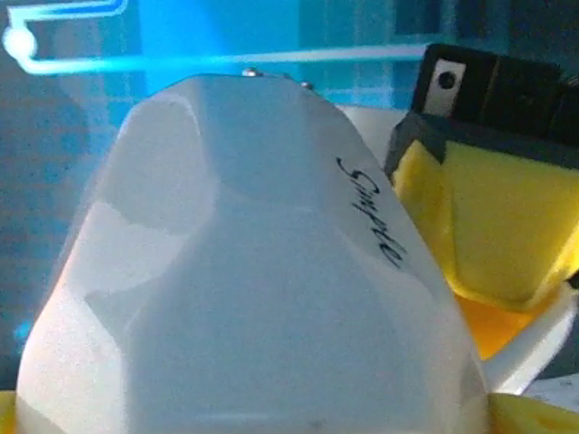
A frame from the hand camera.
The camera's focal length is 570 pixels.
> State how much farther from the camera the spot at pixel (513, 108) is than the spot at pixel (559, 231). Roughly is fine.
0.05 m
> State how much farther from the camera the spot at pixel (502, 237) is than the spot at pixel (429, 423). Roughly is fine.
0.06 m
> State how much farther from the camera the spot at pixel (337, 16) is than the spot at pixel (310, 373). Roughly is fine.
0.60 m
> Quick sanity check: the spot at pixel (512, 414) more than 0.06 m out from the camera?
yes
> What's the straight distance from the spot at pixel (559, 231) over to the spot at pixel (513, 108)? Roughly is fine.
0.07 m
